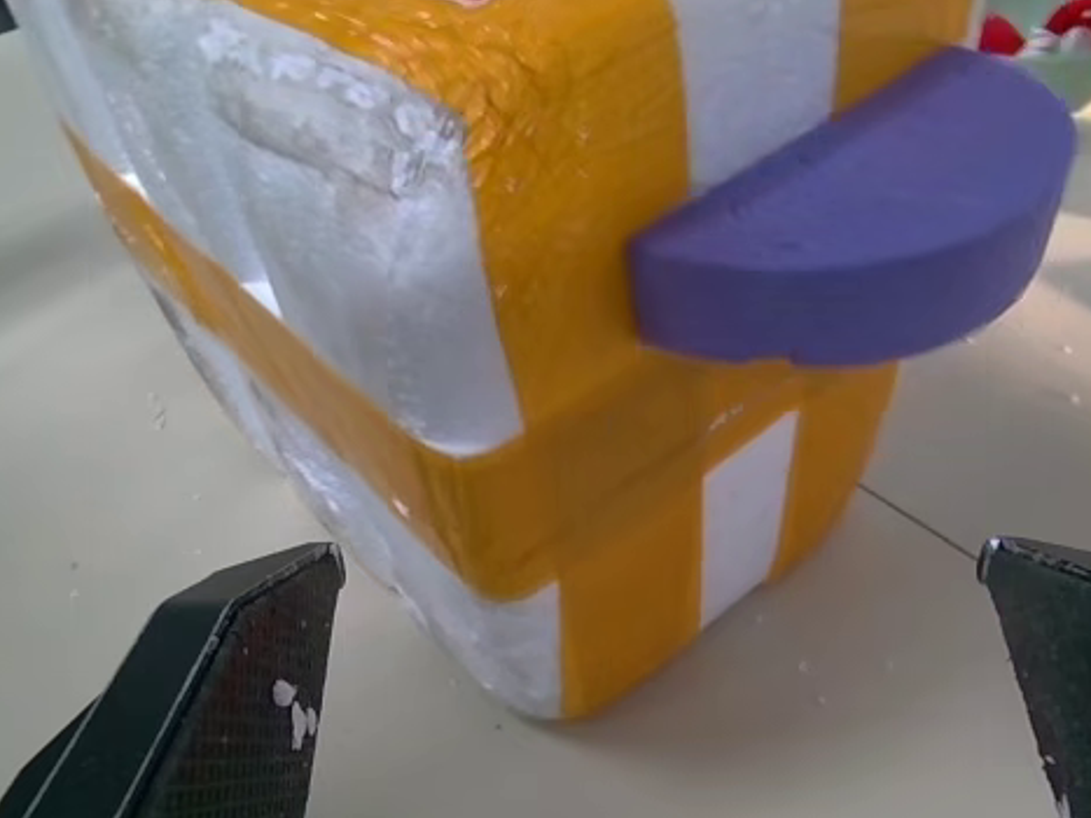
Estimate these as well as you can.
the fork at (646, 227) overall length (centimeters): not visible
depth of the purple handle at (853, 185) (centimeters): 16.5
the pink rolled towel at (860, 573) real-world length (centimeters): not visible
